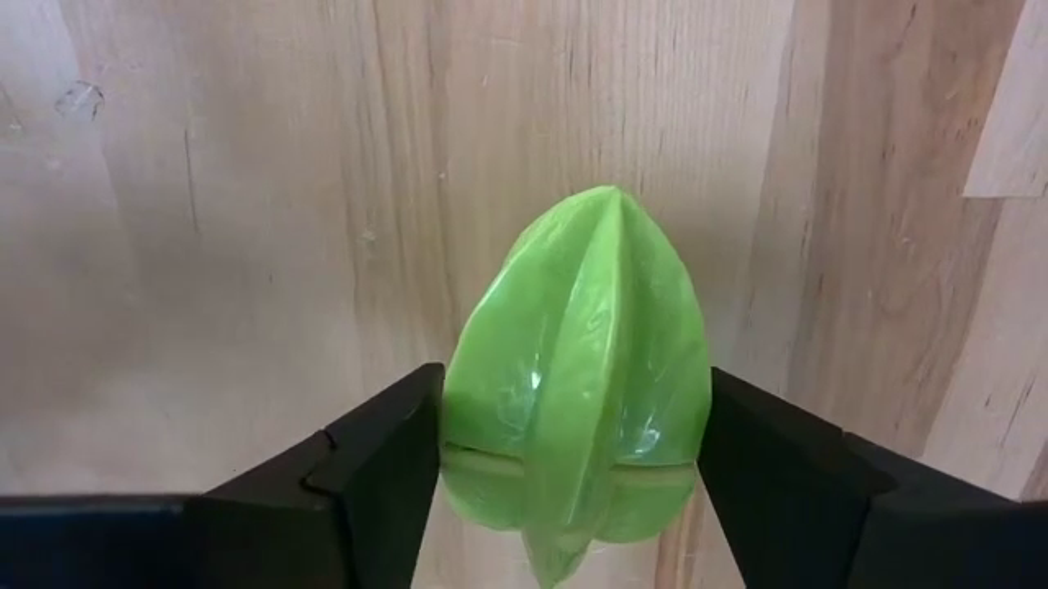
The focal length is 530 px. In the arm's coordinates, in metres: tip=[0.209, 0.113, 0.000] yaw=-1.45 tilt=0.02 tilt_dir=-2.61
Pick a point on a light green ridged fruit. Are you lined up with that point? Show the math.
Light green ridged fruit: pixel (573, 422)
Spot straight below the gripper: (576, 392)
Offset right in the picture ≈ -0.003 m
Offset up in the picture ≈ 0.009 m (measured parallel to the ground, though from here the point appears below the landing spot)
Picture right, in the arm's axes = (cos(yaw), sin(yaw)) = (cos(-1.45), sin(-1.45)) = (0.121, -0.993)
Picture up, in the arm's axes = (-sin(yaw), cos(yaw)) = (0.993, 0.121)
Move = offset right * picture right + offset up * picture up = -0.003 * (0.121, -0.993) + 0.009 * (0.993, 0.121) = (0.009, 0.004) m
Goal = tip + move = (0.209, 0.113) + (0.009, 0.004) = (0.218, 0.117) m
Distance to move = sqrt(0.009^2 + 0.004^2) = 0.010 m
Lined up (within 0.02 m)? 0.010 < 0.02, so yes
